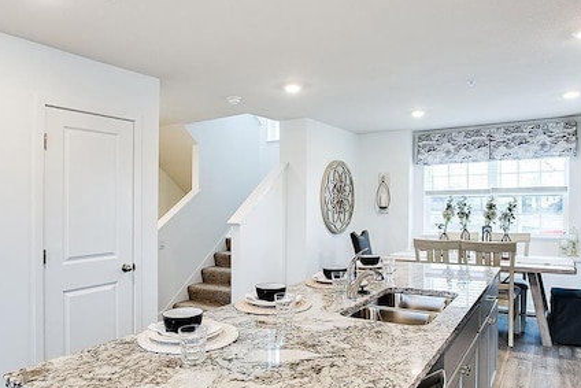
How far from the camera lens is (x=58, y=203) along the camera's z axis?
2.67m

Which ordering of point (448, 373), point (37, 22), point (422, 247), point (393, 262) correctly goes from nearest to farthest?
point (448, 373) → point (37, 22) → point (393, 262) → point (422, 247)

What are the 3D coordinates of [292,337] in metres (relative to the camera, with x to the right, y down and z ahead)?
(0.00, 0.48, 1.48)

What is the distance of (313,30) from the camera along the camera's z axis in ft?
8.49

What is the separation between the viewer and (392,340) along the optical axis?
4.84 feet

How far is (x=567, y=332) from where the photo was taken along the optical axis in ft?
14.1

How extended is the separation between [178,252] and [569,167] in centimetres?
465

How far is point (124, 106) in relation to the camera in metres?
3.15

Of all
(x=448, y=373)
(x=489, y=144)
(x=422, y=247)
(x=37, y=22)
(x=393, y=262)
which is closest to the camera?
(x=448, y=373)

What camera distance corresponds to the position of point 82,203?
280 centimetres

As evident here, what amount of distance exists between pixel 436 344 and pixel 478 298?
0.94m

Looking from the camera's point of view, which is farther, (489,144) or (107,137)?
(489,144)

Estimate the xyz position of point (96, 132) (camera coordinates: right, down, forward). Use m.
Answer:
(-1.29, -0.41, 2.92)

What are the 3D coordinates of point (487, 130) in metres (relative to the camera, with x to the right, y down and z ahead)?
(2.41, -0.77, 5.80)

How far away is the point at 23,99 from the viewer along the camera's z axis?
2.53 m

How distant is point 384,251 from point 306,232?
1.72 meters

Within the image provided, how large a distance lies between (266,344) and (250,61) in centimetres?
219

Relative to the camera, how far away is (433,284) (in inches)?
102

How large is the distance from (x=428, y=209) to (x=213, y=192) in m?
2.95

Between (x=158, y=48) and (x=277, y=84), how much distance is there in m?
1.15

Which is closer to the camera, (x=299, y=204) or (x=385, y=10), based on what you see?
(x=385, y=10)

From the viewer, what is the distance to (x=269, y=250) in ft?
15.9

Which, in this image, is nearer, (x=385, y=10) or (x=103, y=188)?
(x=385, y=10)
